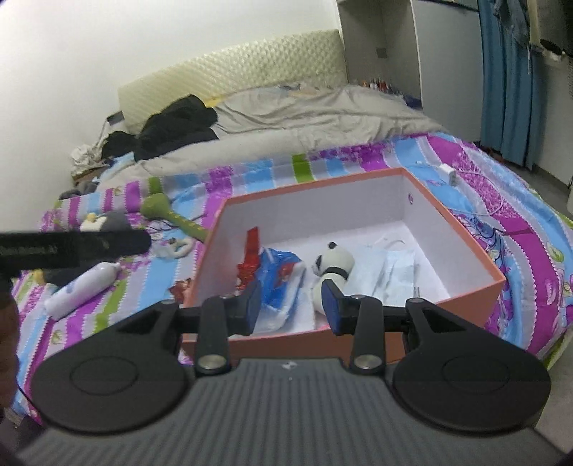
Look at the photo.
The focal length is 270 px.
1. What's the front-to-back distance from the blue packet at (279, 272) to the white bottle at (82, 287), relative to the camera?
6.8 cm
2. What's the front-to-back distance from the panda plush at (335, 264) to the surface at (167, 82), relative to the camera?
132.8 cm
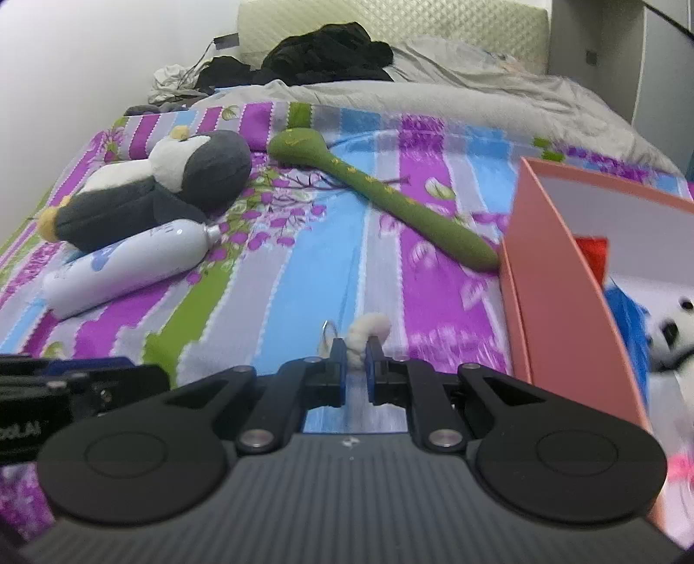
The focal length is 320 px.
3. What's the front-to-back distance from the small cream plush keychain at (368, 330) to the surface at (191, 71), relative to the camera?
126.3 cm
